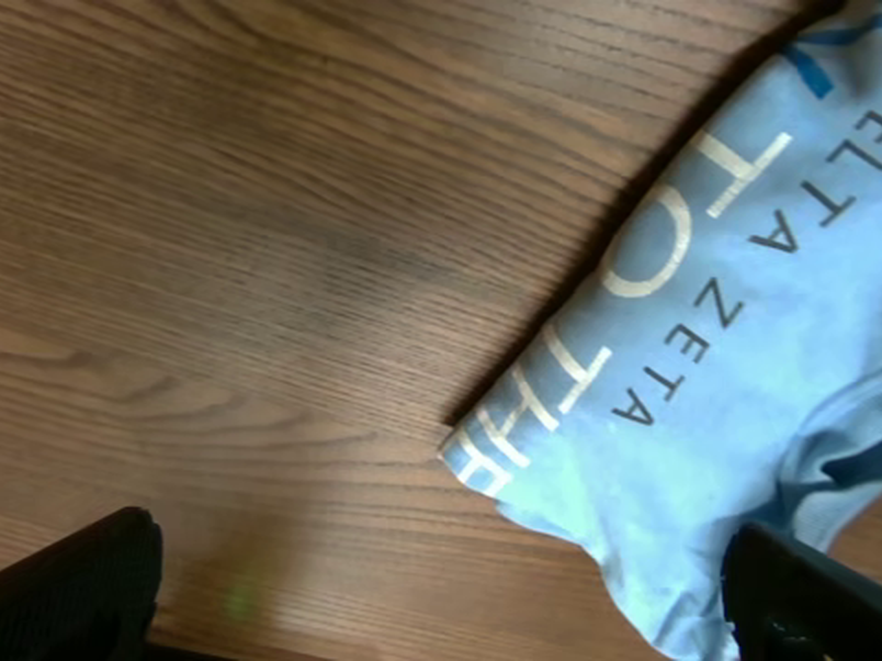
Input: fingertips to the fabric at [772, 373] under 120 mm? Return a boolean.
Output: false
